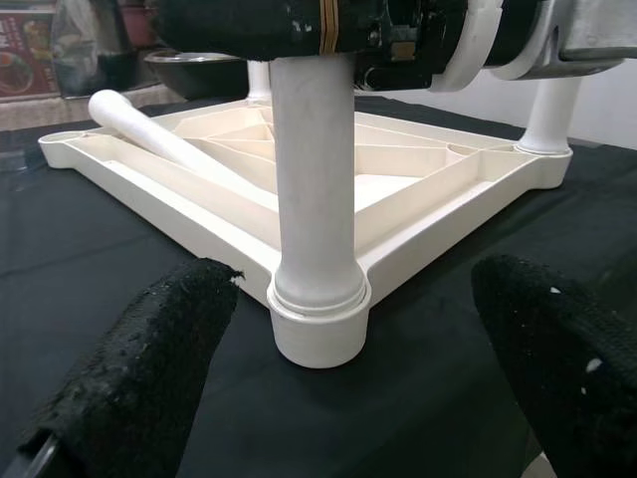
range to the point at (434, 37):
0.134 metres
more distant: the point at (526, 298) or the point at (162, 89):
the point at (162, 89)
line length the point at (596, 370) to the point at (264, 379):
0.166 metres
